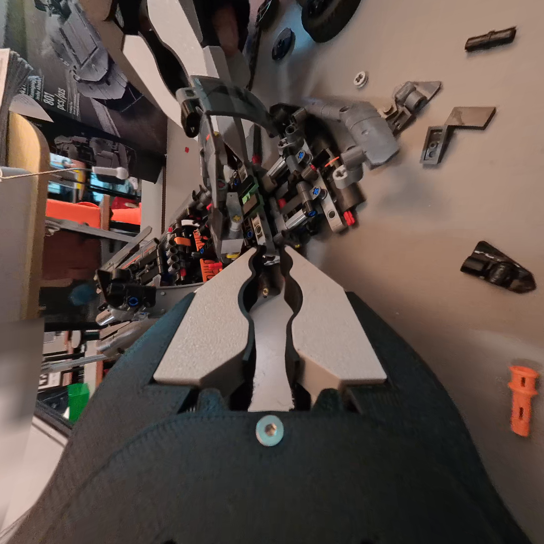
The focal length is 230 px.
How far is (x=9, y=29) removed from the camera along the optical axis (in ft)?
0.974

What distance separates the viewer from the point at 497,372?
0.304 feet

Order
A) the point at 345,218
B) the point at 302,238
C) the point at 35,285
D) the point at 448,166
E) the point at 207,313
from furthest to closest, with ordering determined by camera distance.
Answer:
the point at 35,285 > the point at 302,238 > the point at 345,218 > the point at 448,166 > the point at 207,313

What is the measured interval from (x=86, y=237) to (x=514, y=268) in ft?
4.492

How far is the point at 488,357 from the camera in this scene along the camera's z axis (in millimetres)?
95

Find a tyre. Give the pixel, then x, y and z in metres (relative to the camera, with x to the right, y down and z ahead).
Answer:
[327,15], at (0.036, -0.169, 0.150)

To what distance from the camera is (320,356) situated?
0.069 metres

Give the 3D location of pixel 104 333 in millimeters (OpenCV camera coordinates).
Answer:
(-172, 63, 235)

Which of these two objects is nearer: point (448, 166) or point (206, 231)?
point (448, 166)

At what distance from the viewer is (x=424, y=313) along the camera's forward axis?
112 millimetres

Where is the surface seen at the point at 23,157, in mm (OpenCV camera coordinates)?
(-224, -103, 206)

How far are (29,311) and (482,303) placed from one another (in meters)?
0.316

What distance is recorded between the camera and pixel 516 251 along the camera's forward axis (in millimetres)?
91

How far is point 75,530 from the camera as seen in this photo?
0.037 metres

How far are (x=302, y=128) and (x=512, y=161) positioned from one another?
111mm

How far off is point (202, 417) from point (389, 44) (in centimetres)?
20.2

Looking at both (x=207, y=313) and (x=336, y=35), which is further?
(x=336, y=35)

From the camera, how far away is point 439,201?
0.363ft
